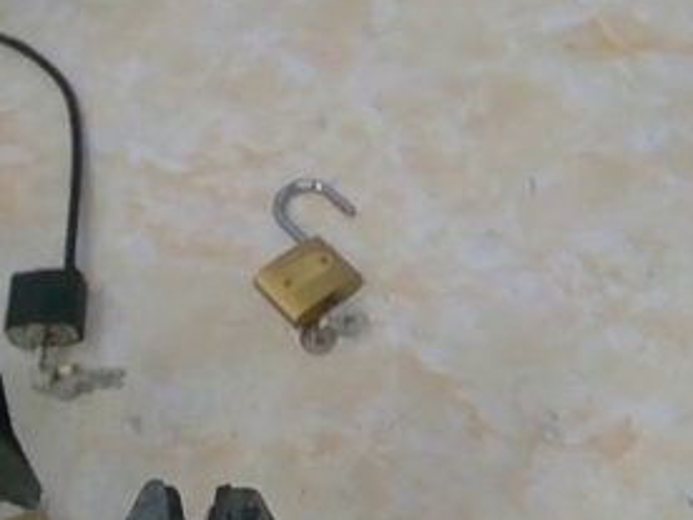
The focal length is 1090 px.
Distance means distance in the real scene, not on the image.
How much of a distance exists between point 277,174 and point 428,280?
9.4 cm

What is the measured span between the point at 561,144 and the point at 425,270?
0.291 feet

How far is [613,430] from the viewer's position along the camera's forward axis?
16.95 inches

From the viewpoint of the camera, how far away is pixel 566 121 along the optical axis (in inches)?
20.35

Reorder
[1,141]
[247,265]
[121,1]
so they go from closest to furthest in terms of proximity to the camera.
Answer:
[247,265] → [1,141] → [121,1]

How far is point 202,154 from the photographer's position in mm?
534

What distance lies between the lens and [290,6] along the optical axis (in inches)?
22.90

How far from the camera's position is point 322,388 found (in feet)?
1.493

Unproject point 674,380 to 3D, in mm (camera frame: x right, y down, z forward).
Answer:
(128, 48, 439)

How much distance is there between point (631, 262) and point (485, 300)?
6.3 centimetres

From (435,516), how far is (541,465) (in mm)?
46

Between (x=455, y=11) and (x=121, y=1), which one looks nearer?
(x=455, y=11)

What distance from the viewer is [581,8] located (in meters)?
0.553

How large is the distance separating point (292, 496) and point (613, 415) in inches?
5.13

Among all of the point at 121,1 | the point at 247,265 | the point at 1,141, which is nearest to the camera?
the point at 247,265

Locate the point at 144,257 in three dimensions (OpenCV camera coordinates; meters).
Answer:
(-0.095, -0.001, 0.504)

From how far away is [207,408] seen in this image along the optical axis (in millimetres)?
456

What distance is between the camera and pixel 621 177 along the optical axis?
496 millimetres

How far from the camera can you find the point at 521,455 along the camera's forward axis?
1.408 ft

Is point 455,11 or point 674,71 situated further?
point 455,11

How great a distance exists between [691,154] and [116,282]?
0.263 m

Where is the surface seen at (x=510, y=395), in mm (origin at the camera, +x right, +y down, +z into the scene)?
(65, 55, 444)
